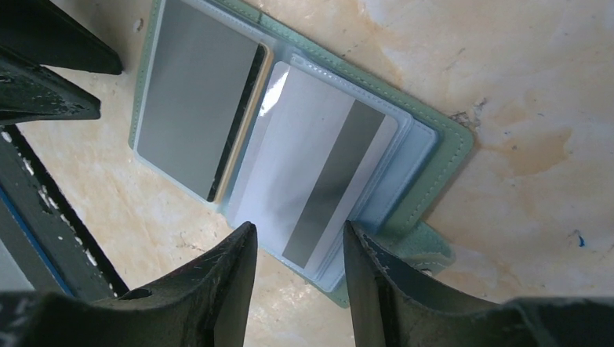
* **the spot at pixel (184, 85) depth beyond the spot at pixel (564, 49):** 5.6 centimetres
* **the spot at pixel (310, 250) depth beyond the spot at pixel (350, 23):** 2.6 centimetres
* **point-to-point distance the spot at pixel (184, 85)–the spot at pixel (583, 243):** 17.4 centimetres
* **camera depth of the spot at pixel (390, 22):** 12.6 centimetres
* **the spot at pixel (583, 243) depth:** 11.6 centimetres
